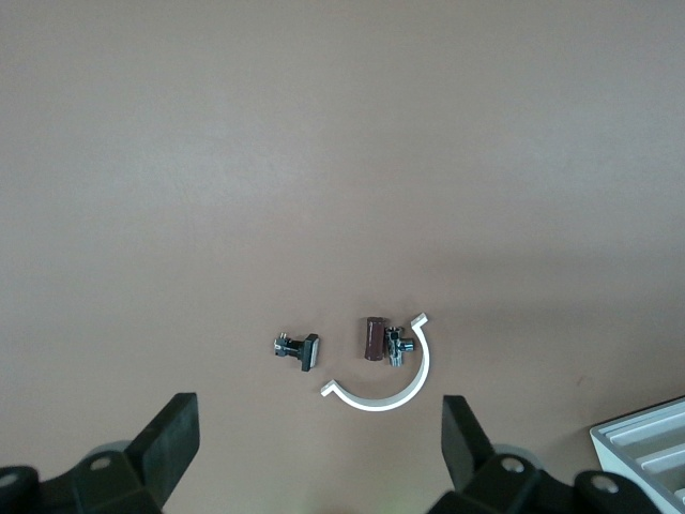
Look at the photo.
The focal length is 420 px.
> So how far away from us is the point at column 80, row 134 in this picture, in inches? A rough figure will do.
24 inches
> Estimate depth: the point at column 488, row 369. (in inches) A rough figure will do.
25 inches
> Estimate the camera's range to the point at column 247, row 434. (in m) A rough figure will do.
0.66 metres
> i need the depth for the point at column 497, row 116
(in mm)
590 millimetres
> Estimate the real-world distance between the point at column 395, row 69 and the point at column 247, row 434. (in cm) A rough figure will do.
60 centimetres
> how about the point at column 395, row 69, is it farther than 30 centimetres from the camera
yes
